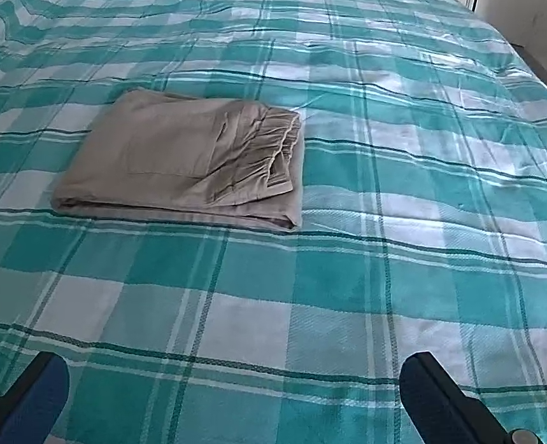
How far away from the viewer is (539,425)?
0.871 feet

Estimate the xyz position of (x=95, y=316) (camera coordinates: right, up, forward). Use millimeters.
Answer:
(-171, -91, 343)

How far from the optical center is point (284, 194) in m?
0.447

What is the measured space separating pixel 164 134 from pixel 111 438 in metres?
0.390

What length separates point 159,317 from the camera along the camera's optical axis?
1.143 ft

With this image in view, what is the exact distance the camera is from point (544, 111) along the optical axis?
639 mm

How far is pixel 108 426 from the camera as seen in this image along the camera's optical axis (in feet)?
0.869

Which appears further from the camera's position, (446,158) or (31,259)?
(446,158)

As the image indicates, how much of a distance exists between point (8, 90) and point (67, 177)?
0.425 meters

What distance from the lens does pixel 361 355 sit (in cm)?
32.9

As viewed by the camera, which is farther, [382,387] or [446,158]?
[446,158]

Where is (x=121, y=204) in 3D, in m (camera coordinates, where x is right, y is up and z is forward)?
(-0.183, 0.023, 0.451)

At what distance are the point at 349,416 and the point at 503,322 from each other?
0.688 ft

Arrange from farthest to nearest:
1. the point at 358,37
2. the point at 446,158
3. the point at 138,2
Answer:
the point at 138,2 > the point at 358,37 > the point at 446,158

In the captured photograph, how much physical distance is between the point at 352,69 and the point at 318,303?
1.659 feet

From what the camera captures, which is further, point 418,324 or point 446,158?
point 446,158

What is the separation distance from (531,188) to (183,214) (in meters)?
0.510

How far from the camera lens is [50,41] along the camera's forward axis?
82.6 centimetres

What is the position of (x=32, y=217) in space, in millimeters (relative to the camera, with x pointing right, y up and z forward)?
(-311, 9, 442)

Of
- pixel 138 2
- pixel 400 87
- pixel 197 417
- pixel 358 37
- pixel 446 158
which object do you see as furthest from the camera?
pixel 138 2

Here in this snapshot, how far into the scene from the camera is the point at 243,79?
65.7 cm

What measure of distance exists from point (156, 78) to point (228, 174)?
341 mm

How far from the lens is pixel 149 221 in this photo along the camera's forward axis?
0.441m
